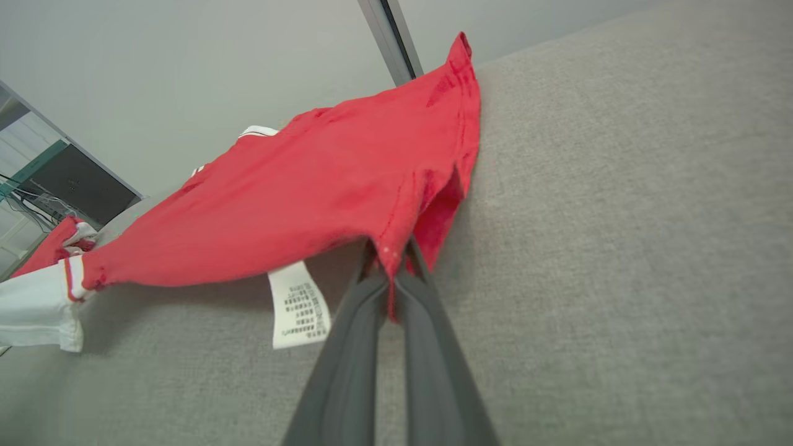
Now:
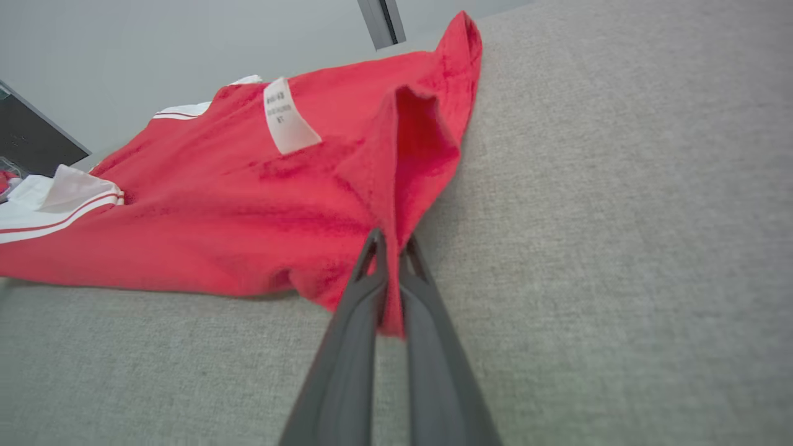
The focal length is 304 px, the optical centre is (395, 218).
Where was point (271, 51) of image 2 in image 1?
[302, 96]
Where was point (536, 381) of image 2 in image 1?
[557, 397]
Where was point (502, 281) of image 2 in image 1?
[524, 308]
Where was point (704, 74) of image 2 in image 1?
[705, 107]
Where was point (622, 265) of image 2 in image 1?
[632, 291]
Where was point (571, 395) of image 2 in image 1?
[590, 409]
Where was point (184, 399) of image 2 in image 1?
[248, 417]
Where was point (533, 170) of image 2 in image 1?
[547, 206]
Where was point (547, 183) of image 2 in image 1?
[560, 217]
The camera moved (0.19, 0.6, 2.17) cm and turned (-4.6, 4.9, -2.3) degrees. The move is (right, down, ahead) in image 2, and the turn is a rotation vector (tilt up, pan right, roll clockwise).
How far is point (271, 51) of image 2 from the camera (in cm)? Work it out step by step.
In image 1: (302, 96)
Lens distortion: small
With the camera's turn undone = (302, 96) rotated by (4.6, -4.9, 2.3) degrees = (274, 58)
Disparity in y = 58 - 51 = 7 px, too small to triangulate
Depth ≈ 61.6 cm
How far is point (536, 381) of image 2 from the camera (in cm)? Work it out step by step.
In image 1: (557, 397)
Lens distortion: small
With the camera's turn undone = (557, 397) rotated by (4.6, -4.9, 2.3) degrees = (513, 365)
Disparity in x = 513 - 536 = -23 px
Pixels from centre = 513 - 395 = 118 px
Depth = (focal length · move right - pixels from centre · move ahead) / disparity = (304 · 0.19 - 118 · 2.17) / (-23) = (57.76 - 256.06) / (-23) = -198.3 / (-23) = 8.6 cm
